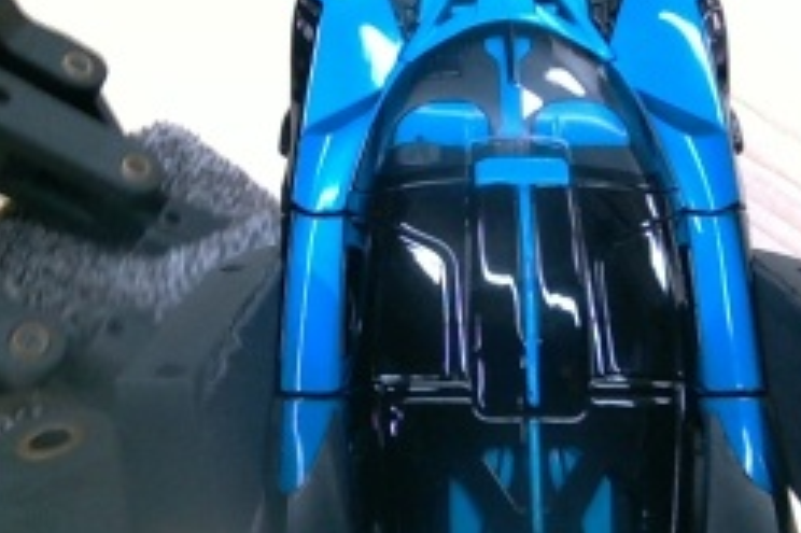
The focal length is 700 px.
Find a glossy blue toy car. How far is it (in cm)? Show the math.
Pixel: (521, 428)
Edges: (285, 276), (744, 276)
Apparent size = 744 − 285 = 459 px
True size ≈ 5.4 cm
Depth = focal length × true size ÷ apparent size = 700 × 5.4 ÷ 459 = 8.2 cm
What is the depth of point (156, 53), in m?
0.240
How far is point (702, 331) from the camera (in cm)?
8.2
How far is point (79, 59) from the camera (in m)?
0.127
